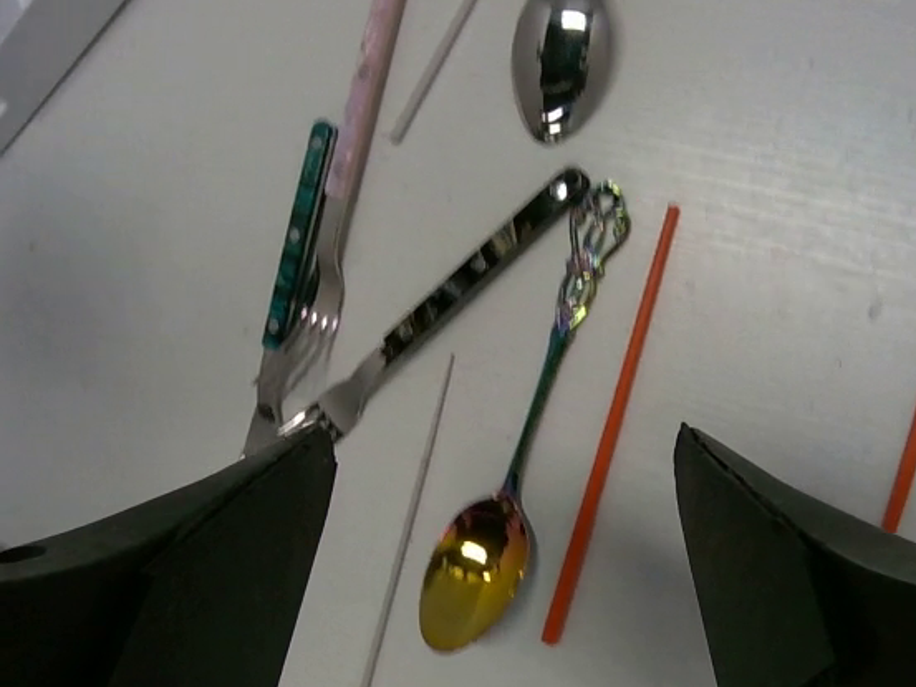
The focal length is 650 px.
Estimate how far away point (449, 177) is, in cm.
29.3
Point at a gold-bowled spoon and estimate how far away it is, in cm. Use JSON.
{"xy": [477, 568], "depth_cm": 26.3}
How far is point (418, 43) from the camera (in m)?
0.30
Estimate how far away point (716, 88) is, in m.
0.24
